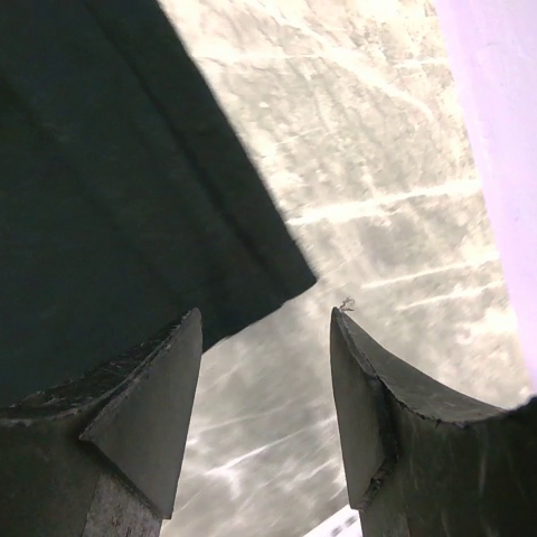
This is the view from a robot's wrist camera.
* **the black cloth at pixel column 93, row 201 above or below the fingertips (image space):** Above.
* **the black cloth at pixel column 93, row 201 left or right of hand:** Left.
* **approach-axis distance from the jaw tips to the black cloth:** 2.1 inches.
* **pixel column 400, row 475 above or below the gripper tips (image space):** Below.
